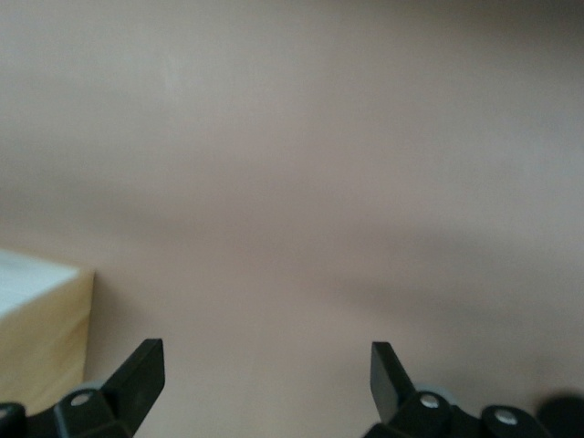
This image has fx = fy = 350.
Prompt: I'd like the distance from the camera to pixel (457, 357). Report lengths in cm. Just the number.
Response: 51.2

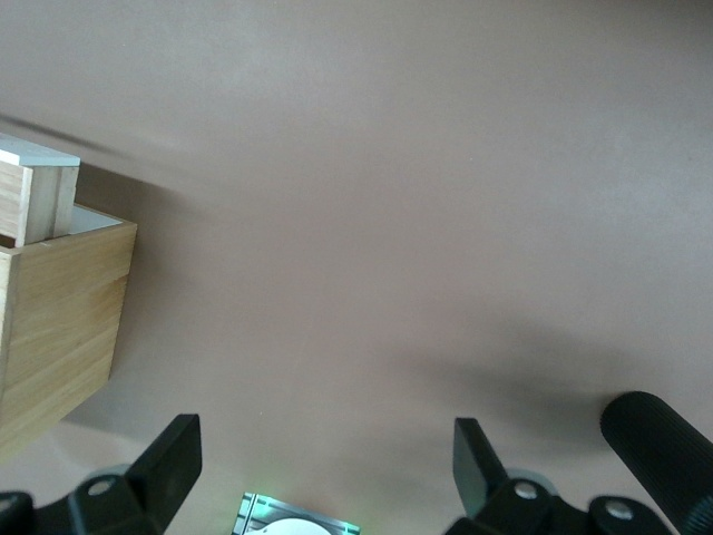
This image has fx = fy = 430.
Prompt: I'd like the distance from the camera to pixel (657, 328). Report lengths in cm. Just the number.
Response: 56.7

